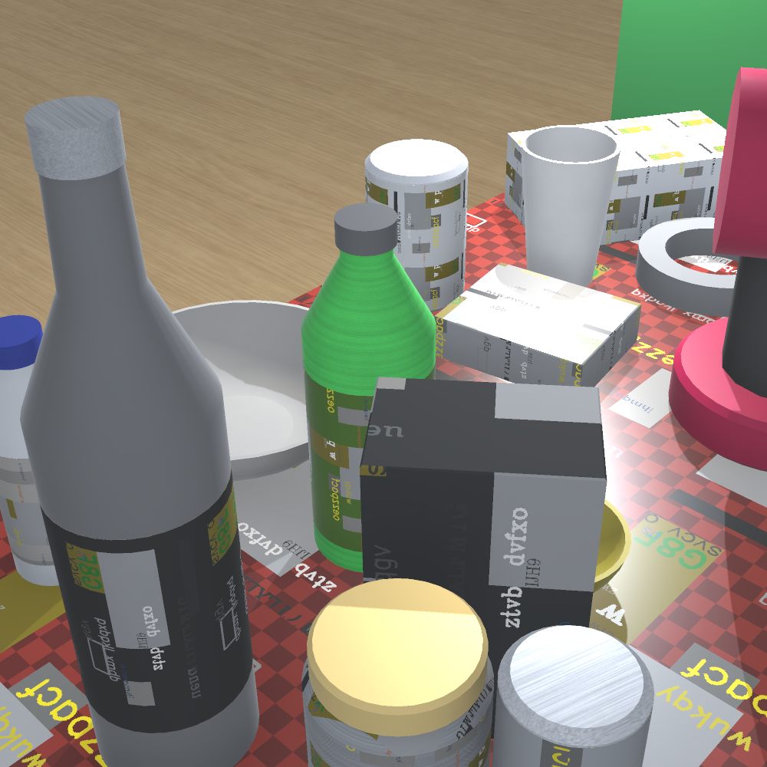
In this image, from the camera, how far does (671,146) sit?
935 mm

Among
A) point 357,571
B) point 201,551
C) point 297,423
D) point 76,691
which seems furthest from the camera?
point 297,423

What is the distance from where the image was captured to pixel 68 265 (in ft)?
1.26

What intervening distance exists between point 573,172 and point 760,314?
0.636 feet

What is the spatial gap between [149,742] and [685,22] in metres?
0.81

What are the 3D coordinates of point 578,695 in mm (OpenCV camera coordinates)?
(65, 104, 381)

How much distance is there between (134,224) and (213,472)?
0.10m

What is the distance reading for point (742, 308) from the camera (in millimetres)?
684

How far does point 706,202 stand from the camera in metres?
0.94

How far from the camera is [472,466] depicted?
444 millimetres

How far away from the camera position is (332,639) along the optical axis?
1.335 feet

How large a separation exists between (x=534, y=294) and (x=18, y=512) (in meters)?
0.39

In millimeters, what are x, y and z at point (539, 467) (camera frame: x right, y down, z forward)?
(61, 33, 443)

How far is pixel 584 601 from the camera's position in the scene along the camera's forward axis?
47.4 cm

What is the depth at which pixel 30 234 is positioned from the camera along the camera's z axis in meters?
2.72

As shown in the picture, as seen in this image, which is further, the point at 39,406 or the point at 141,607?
the point at 141,607
